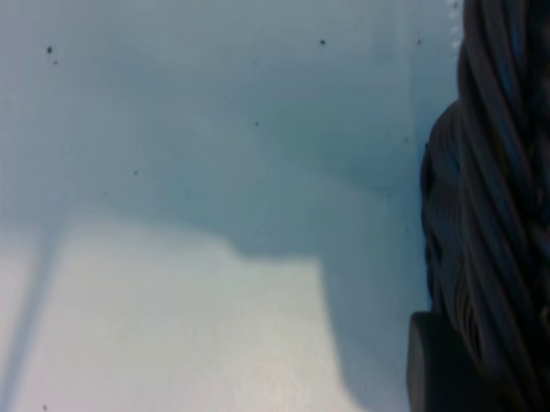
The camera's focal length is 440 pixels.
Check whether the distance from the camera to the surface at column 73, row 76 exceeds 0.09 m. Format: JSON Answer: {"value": true}
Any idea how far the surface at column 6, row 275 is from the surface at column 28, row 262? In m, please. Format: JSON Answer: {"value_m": 0.009}
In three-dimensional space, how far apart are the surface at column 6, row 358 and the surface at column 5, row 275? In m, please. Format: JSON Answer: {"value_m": 0.030}
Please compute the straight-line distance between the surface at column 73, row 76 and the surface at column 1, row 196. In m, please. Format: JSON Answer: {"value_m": 0.047}
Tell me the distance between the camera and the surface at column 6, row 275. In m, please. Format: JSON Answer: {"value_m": 0.152}
